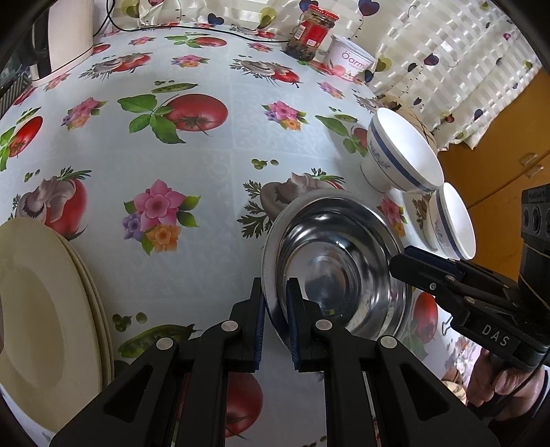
1. At what distance from the camera does the worktop at (213, 161) appear?
A. 9.4 cm
B. 16.6 cm
C. 29.4 cm
B
2. At what distance from the camera does the steel bowl at (335, 271) appear?
A. 23.7 cm
B. 16.4 cm
B
3. At what distance from the camera does the spot at (299, 252) appear?
A. 34.2 cm
B. 15.7 cm
B
